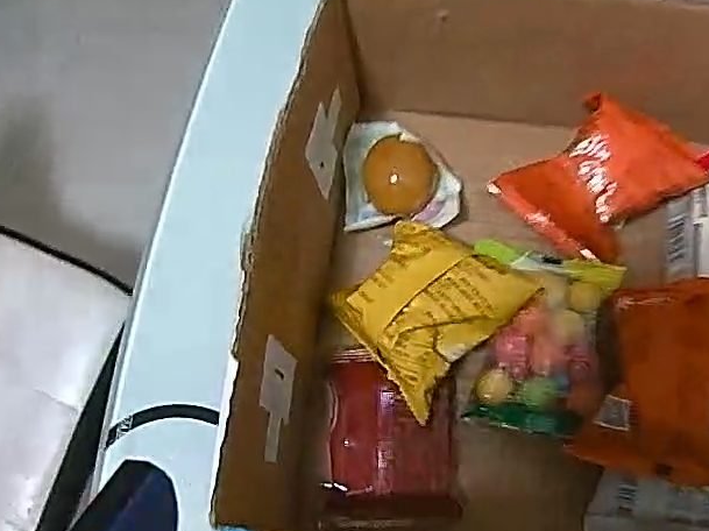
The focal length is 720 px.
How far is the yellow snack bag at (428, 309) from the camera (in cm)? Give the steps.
Real size ≈ 5.6 cm
Edge pixels: (380, 267), (473, 348)
Size in the image = √((473 - 380)² + (348 - 267)²) = 123 px
Depth = focal length · real size / size in the image = 720 · 5.6 / 123 = 32.8 cm
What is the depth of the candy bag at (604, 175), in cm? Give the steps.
Real size ≈ 8.4 cm
Edge pixels: (541, 232), (663, 125)
Size in the image = √((663 - 541)² + (232 - 125)²) = 162 px
Depth = focal length · real size / size in the image = 720 · 8.4 / 162 = 37.3 cm
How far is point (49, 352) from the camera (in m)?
0.654
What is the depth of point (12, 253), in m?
0.689
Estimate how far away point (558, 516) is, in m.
0.325
